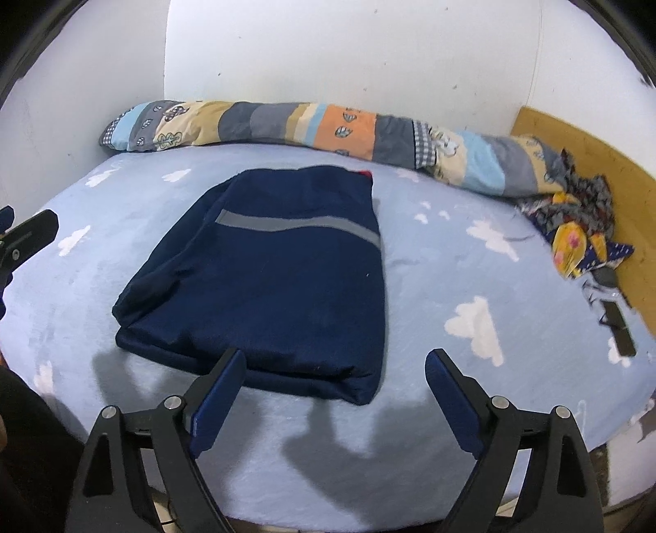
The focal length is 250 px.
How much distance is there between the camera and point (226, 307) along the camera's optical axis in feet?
0.668

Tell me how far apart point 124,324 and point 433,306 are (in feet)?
1.100

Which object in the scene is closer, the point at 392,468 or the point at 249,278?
the point at 392,468

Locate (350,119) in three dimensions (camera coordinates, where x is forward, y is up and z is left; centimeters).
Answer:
(61.8, 45.3, -4.9)

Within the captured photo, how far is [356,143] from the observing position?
62.5 cm

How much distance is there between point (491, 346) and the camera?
26.0 cm

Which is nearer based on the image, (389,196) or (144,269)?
(144,269)

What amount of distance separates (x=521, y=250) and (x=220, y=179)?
2.174 ft

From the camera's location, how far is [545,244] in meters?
0.485

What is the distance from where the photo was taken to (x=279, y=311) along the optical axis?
20.7cm

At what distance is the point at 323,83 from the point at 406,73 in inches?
15.33

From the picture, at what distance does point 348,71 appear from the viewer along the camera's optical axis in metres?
0.862

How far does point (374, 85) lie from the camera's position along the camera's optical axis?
35.58 inches

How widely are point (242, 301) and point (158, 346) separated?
0.091 metres

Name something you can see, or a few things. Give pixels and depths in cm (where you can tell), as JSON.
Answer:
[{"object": "rolled patchwork quilt", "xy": [308, 127], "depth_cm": 61.5}, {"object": "wooden headboard", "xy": [594, 163]}, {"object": "light blue cloud-print bed sheet", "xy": [451, 267], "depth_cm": 35.3}, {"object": "navy garment", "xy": [279, 279], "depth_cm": 23.2}]

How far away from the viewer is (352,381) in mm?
188

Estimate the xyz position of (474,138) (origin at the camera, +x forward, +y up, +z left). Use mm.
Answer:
(642, 459, -460)

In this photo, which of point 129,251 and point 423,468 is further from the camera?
point 129,251
